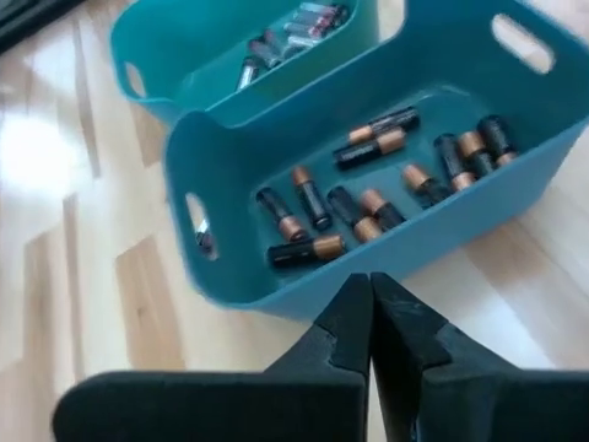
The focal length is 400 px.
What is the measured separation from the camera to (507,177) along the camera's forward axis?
0.163 m

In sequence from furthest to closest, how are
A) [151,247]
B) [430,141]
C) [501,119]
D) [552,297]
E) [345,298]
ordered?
[151,247]
[430,141]
[501,119]
[552,297]
[345,298]

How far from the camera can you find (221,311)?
10.44 inches

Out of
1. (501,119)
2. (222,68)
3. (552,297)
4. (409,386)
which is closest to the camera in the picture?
(409,386)

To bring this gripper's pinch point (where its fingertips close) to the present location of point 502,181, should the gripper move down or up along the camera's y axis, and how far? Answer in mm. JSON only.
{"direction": "up", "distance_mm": 36}

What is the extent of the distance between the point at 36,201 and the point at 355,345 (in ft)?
1.410

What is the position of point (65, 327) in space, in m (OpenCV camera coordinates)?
(-0.171, 0.080, 0.310)

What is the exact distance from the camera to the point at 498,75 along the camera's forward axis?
22.9 cm

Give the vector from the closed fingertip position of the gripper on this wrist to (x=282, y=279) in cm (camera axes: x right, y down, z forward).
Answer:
(-2.6, 1.8, 14.6)

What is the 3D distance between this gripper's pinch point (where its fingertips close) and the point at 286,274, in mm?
149

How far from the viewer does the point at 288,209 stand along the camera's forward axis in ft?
0.913

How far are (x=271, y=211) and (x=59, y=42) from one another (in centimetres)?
50.0

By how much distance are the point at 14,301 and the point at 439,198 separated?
34.8cm

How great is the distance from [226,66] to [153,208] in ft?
0.511

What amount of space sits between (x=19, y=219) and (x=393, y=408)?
433mm

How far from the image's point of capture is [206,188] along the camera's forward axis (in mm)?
251

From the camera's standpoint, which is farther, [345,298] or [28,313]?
[28,313]

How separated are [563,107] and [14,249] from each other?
1.448ft

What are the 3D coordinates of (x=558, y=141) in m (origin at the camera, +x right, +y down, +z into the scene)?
(0.104, -0.031, 0.150)

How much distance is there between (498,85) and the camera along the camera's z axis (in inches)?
9.13

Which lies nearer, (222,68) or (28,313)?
(28,313)

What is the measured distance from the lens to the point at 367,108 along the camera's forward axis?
0.281 metres

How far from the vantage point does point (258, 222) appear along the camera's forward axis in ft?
0.919

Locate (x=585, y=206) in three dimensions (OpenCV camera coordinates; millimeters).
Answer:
(161, -8, 207)

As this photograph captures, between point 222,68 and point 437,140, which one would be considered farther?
point 222,68

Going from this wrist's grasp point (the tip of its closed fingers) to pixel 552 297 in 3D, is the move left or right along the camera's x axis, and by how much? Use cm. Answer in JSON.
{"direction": "right", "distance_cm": 11.2}

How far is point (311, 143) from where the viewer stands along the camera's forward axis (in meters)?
0.290
